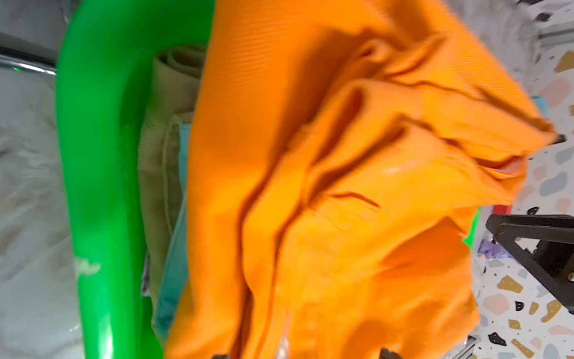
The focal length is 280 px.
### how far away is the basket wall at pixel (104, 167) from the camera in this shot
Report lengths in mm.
115 mm

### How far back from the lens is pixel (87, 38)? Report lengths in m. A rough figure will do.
0.11 m

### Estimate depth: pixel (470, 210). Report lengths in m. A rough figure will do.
0.21 m

